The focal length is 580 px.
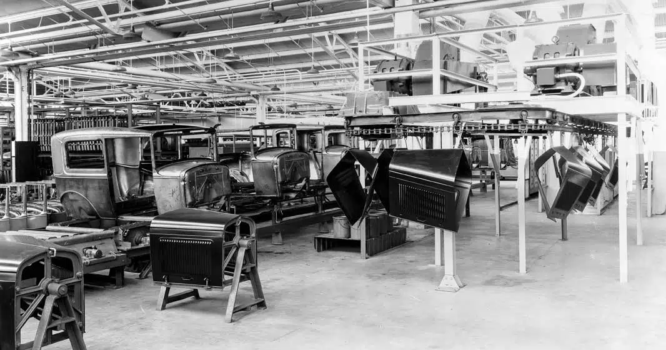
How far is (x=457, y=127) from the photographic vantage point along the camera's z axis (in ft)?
21.5

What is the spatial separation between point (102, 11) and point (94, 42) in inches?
168

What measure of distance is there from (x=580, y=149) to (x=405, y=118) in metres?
2.95

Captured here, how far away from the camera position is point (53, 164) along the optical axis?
7.68 meters

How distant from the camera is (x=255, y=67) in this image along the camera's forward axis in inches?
790

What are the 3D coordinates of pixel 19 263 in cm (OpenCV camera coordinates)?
(-198, 56, 367)

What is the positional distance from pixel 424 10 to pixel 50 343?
782 centimetres

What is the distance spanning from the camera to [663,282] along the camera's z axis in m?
6.74

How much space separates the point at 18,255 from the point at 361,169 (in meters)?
6.00

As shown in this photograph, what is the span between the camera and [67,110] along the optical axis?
1603cm

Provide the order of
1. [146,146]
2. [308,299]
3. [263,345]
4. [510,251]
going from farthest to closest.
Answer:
[146,146]
[510,251]
[308,299]
[263,345]

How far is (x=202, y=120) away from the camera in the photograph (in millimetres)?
32000

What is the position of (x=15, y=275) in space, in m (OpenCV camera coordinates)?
(-1.98, 0.63, 3.64)

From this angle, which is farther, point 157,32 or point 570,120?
point 157,32

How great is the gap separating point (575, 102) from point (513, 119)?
2.45ft

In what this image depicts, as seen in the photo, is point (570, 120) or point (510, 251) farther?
point (510, 251)

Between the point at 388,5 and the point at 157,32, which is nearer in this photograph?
the point at 388,5

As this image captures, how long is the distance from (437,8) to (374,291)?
5403mm

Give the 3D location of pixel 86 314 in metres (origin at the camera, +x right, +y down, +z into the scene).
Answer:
(-2.40, 1.35, 5.65)

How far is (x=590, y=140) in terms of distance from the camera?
32.3 feet

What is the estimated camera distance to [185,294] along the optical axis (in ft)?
19.7

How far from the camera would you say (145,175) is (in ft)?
26.8

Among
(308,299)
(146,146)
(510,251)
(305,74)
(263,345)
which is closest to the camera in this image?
(263,345)
